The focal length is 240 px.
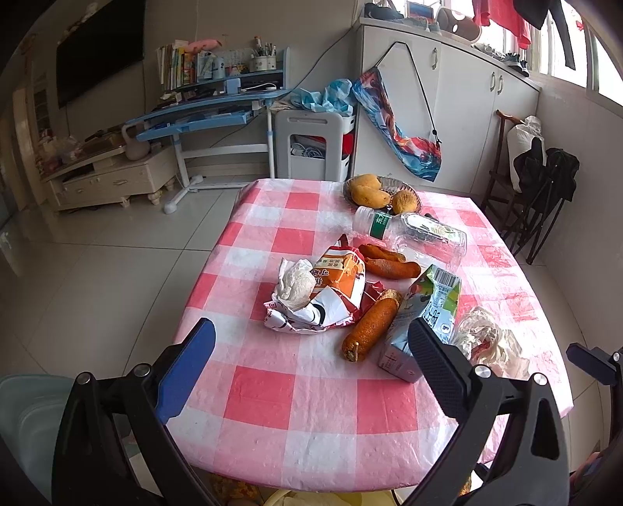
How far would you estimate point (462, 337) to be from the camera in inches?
7.85

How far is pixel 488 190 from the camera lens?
1184mm

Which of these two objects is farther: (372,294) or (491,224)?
(491,224)

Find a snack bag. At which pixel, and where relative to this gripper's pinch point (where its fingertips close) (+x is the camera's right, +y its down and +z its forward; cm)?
(335, 288), offset (2.6, 0.1, 11.2)

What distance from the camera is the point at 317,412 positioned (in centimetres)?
17.5

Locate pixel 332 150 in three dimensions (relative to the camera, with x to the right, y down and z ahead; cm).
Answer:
(11.2, -51.2, 111.5)

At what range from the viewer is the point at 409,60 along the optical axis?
0.820 meters

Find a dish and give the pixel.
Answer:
[405,187]

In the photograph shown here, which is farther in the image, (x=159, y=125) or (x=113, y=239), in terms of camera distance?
(x=113, y=239)

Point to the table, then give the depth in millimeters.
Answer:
[312, 409], 177 millimeters

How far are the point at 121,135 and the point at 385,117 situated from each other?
1.546 metres

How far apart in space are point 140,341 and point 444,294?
2.859ft

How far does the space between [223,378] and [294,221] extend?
0.262m

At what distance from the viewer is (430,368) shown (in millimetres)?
84

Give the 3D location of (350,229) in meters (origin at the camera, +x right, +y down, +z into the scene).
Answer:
(0.063, -0.038, 0.374)

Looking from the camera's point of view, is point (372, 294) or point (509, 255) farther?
point (509, 255)

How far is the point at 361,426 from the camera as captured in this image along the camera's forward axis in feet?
0.537

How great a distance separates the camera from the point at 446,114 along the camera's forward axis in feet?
3.227

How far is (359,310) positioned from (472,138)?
140.0cm

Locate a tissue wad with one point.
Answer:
(296, 284)

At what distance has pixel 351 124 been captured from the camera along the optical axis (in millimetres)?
1070
